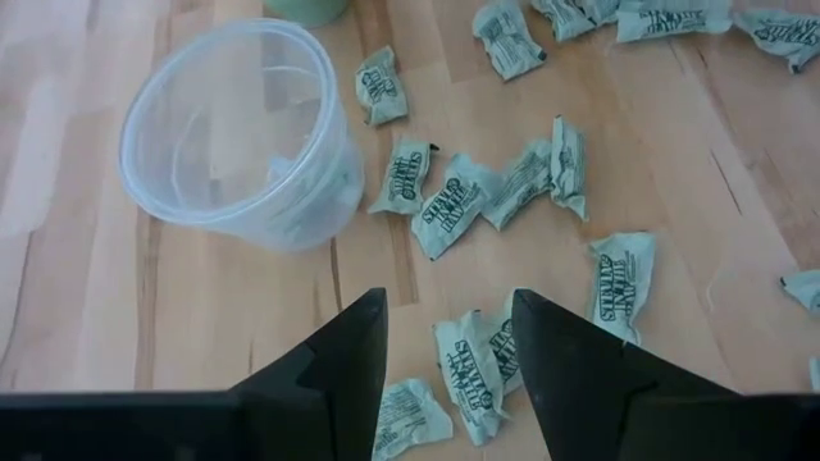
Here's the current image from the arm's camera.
To guide a person at the camera from the green-and-white sachet near (624,250) to the green packet near (379,90), do I say go left or right?
a: right
b: left
Answer: b: left
With y measured upward from the image's bottom edge, which of the green-and-white sachet near (624,250) or the green packet near (379,90) comes first when sorting by y ascending?
a: the green-and-white sachet
b: the green packet
Answer: a: the green-and-white sachet
If the green packet near (379,90) and the green-and-white sachet near (624,250) swapped places, on which side of the green-and-white sachet near (624,250) would the green packet near (379,90) then be in the image, left or right?
a: left
b: right
Answer: b: right
If the image is covered over from the bottom upward, is the green packet near (379,90) hidden before the green-and-white sachet near (624,250)?
a: no
b: yes
Answer: a: no
